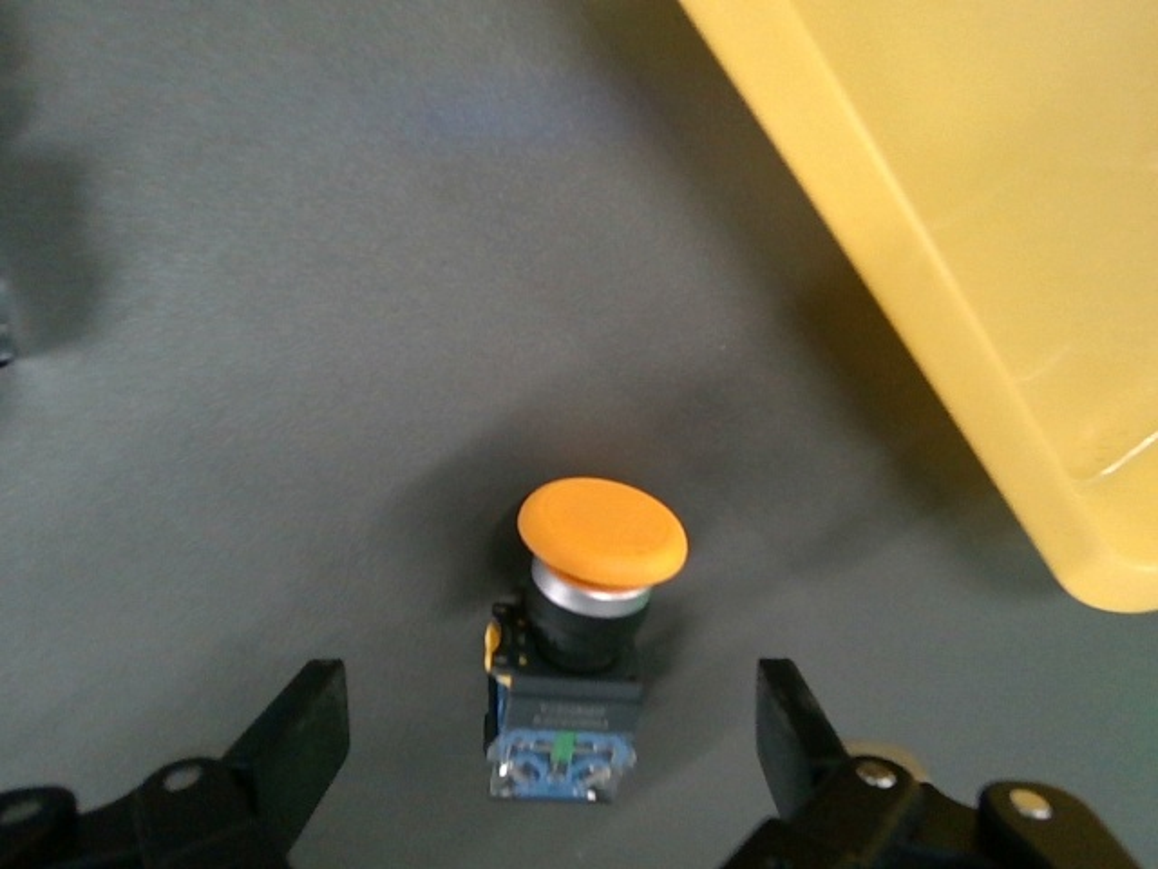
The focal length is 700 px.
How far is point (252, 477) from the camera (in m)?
0.16
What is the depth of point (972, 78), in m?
0.15
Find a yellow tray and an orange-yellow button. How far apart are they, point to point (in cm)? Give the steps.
Yellow tray: at (970, 140), depth ~ 15.7 cm
Orange-yellow button: at (601, 533), depth ~ 16.0 cm
Gap across the image ~ 12.2 cm
Depth gap = 16.0 - 15.7 = 0.3 cm
Distance = sqrt(gap across the image**2 + depth gap**2) = sqrt(12.2**2 + 0.3**2) = 12.2 cm
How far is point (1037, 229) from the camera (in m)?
0.17
